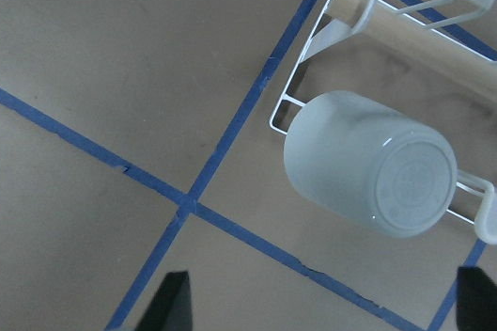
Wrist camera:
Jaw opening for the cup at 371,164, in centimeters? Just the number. 6.0
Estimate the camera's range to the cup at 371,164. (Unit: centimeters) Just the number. 20.4
